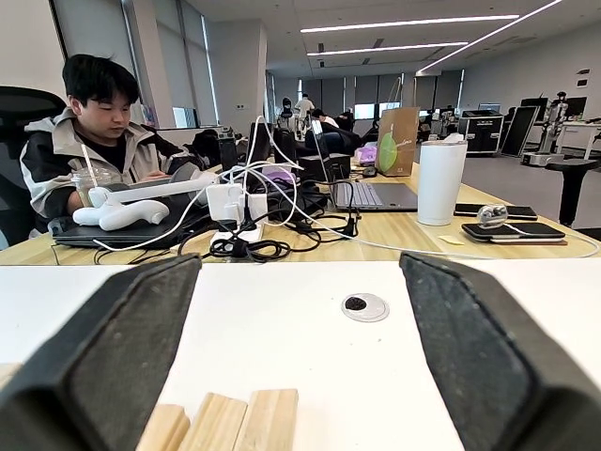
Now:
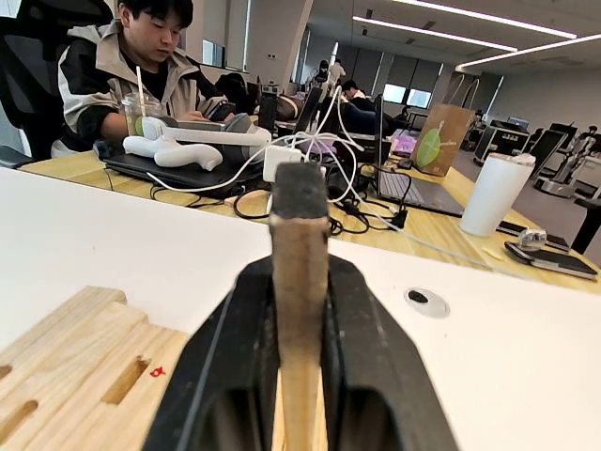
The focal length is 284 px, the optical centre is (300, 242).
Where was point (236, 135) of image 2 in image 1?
[180, 184]
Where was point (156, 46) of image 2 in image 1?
[109, 126]
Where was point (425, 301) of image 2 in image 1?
[363, 306]
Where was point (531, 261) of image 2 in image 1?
[489, 239]
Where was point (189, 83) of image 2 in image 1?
[148, 147]
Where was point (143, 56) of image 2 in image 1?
[99, 136]
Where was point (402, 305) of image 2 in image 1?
[337, 316]
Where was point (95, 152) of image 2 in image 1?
[51, 232]
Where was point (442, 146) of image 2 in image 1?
[399, 147]
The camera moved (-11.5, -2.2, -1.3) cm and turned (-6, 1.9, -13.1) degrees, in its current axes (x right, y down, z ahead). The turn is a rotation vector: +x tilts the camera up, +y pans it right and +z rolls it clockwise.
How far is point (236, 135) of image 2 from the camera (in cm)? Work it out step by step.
Match in image 1: (180, 184)
Lens distortion: small
Without the rotation = (180, 184) rotated by (6, -1.9, 13.1) degrees = (185, 123)
Parallax in x = 185 − 236 = -51 px
Pixels from centre = 185 − 300 = -115 px
Depth = (focal length × move right − pixels from centre × move ahead) / parallax = (284 × (-11.5) − (-115) × (-1.3)) / (-51) = (-3266 − 149.5) / (-51) = -3415.5 / (-51) = 67.0 cm
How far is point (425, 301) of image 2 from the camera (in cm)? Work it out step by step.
Match in image 1: (363, 306)
Lens distortion: small
Without the rotation = (363, 306) rotated by (6, -1.9, 13.1) degrees = (340, 286)
Parallax in x = 340 − 425 = -85 px
Pixels from centre = 340 − 300 = 40 px
Depth = (focal length × move right − pixels from centre × move ahead) / parallax = (284 × (-11.5) − 40 × (-1.3)) / (-85) = (-3266 − (-52)) / (-85) = -3214 / (-85) = 37.8 cm
